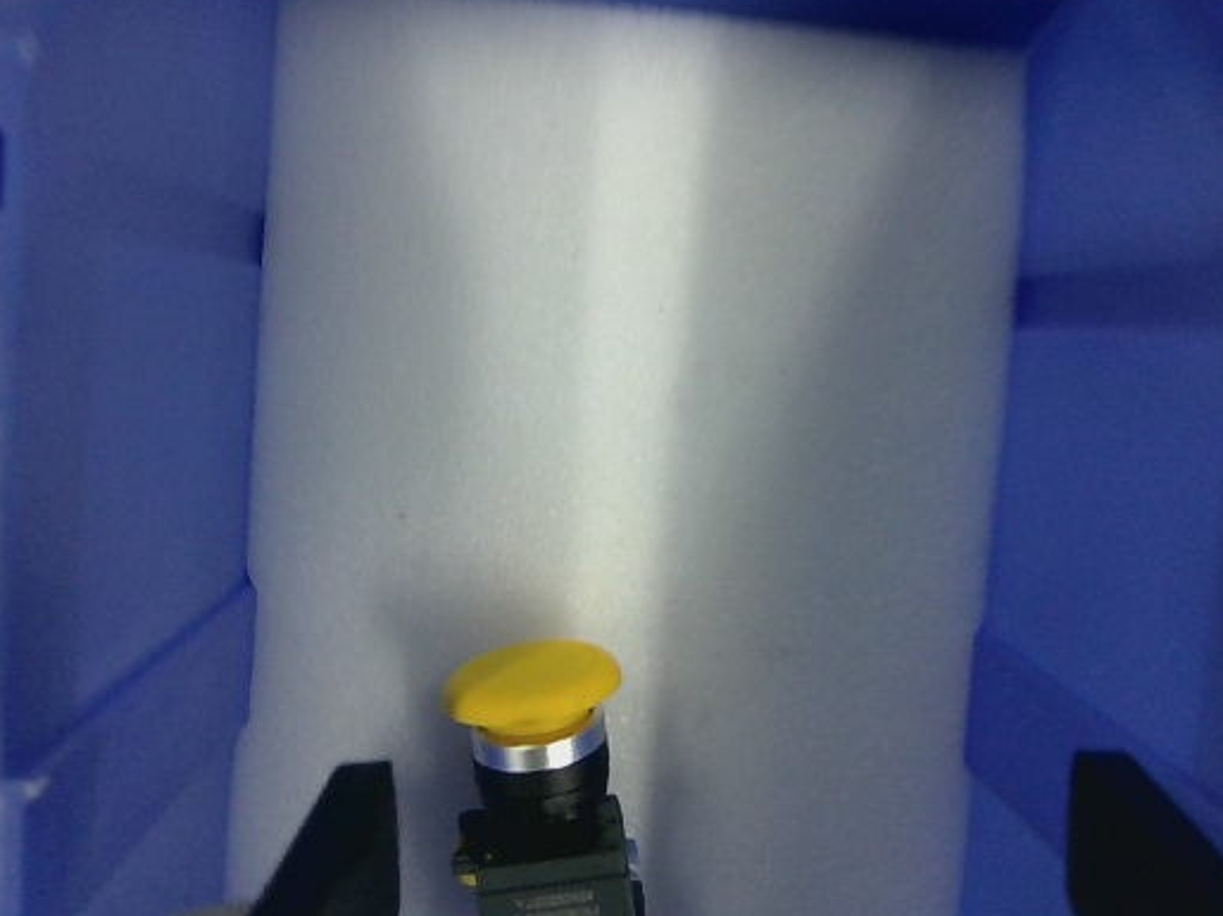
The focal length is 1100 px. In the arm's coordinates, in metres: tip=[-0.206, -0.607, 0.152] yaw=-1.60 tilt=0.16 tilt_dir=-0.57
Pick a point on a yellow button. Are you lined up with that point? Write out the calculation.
Yellow button: pixel (531, 693)
Where the gripper would land: (656, 639)
Error right in the picture ≈ -0.031 m
Error up in the picture ≈ -0.006 m
Picture right, in the arm's axes = (cos(yaw), sin(yaw)) = (cos(-1.60), sin(-1.60)) = (-0.029, -1.000)
Picture up, in the arm's axes = (-sin(yaw), cos(yaw)) = (1.000, -0.029)
Move = error right · picture right + error up · picture up = -0.031 · (-0.029, -1.000) + (-0.006) · (1.000, -0.029) = (-0.005, 0.031) m
New position = tip + move = (-0.206, -0.607) + (-0.005, 0.031) = (-0.211, -0.576) m
Distance to move = √((-0.005)² + 0.031²) = 0.031 m
Lined up (within 0.02 m)? 0.031 ≥ 0.02, so no
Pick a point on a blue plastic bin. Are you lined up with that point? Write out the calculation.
Blue plastic bin: pixel (1207, 350)
Where the gripper would land: (656, 639)
Error right in the picture ≈ 0.095 m
Error up in the picture ≈ 0.066 m
Picture right, in the arm's axes = (cos(yaw), sin(yaw)) = (cos(-1.60), sin(-1.60)) = (-0.029, -1.000)
Picture up, in the arm's axes = (-sin(yaw), cos(yaw)) = (1.000, -0.029)
Move = error right · picture right + error up · picture up = 0.095 · (-0.029, -1.000) + 0.066 · (1.000, -0.029) = (0.063, -0.097) m
New position = tip + move = (-0.206, -0.607) + (0.063, -0.097) = (-0.143, -0.704) m
Distance to move = √(0.063² + (-0.097)²) = 0.116 m
Lined up (within 0.02 m)? 0.116 ≥ 0.02, so no
